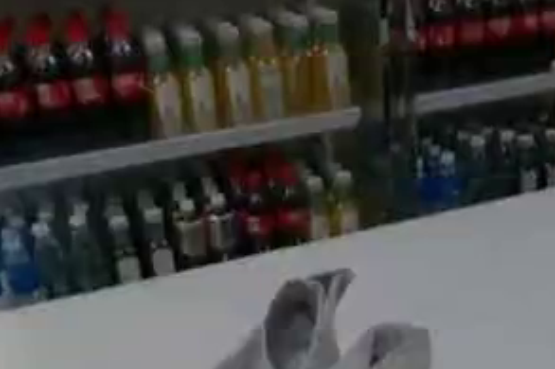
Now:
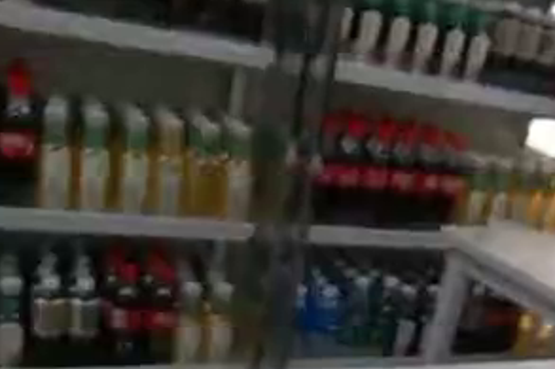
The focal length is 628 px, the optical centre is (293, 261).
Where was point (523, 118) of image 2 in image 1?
out of view
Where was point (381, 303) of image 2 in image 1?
[501, 158]
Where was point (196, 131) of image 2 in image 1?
[284, 29]
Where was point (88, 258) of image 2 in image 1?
[212, 176]
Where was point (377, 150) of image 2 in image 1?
[468, 1]
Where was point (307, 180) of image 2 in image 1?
[403, 51]
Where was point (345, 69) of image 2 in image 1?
out of view
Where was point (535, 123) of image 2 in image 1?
out of view
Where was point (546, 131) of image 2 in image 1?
out of view
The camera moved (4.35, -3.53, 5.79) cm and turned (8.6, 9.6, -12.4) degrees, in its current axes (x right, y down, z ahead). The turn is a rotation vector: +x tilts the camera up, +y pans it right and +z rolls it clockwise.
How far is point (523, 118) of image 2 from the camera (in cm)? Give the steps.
Match in image 1: out of view, so can't triangulate
Depth ≈ 194.4 cm
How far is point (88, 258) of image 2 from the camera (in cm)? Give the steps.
Match in image 1: (212, 176)
Lens distortion: small
Corrected for the turn = (212, 176) rotated by (-8.6, -9.6, 12.4) degrees = (115, 242)
Parallax in x = 115 - 88 = 27 px
Pixels from centre = 115 - 293 = -178 px
Depth = (focal length · move right - pixels from centre · move ahead) / parallax = (628 · 4.35 - (-178) · 5.79) / 27 = (2731.8 - (-1030.62)) / 27 = 3762.42 / 27 = 139.3 cm
